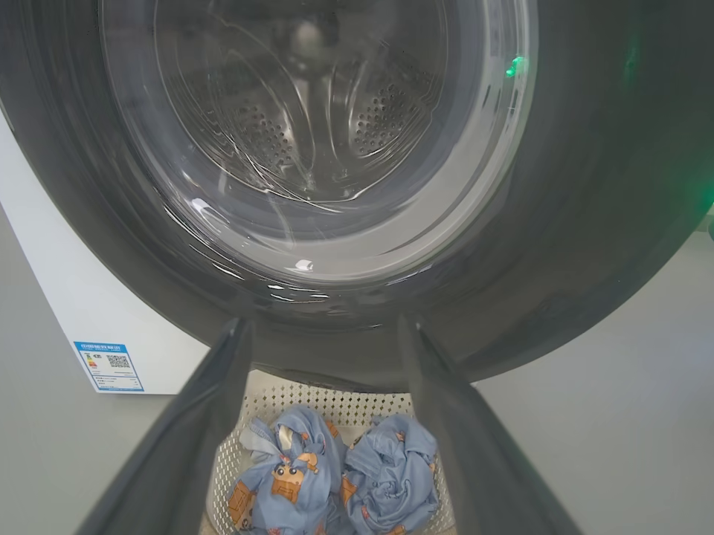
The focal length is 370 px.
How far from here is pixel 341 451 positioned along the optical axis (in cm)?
48.0

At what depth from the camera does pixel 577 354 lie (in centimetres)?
74.9

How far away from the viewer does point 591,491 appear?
528 millimetres

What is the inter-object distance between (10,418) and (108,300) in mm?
272

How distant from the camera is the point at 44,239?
1.169 ft

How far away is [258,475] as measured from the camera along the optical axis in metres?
0.406

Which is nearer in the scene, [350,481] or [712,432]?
[350,481]

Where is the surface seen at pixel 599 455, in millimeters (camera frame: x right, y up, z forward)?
(368, -287, 576)

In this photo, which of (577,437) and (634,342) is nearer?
(577,437)

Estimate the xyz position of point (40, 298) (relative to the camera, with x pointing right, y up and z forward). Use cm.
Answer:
(-59.8, -5.9, 65.1)

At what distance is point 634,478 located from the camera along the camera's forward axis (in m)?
0.554

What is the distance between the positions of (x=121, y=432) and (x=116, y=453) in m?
0.031

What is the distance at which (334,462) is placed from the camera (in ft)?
1.467

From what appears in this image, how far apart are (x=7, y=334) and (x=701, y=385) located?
1.275m

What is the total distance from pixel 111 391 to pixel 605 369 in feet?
2.803

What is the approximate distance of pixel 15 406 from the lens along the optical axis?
491mm

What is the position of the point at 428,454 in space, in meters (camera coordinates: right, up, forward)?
(0.081, -0.218, 0.435)

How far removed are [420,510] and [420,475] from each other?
0.035m

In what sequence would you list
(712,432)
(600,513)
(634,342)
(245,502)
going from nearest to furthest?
(245,502)
(600,513)
(712,432)
(634,342)

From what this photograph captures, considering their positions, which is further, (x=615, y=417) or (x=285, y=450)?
(x=615, y=417)

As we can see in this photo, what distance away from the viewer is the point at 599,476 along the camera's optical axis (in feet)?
1.800

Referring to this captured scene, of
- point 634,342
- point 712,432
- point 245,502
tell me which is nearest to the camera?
point 245,502

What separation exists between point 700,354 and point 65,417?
1.177 metres
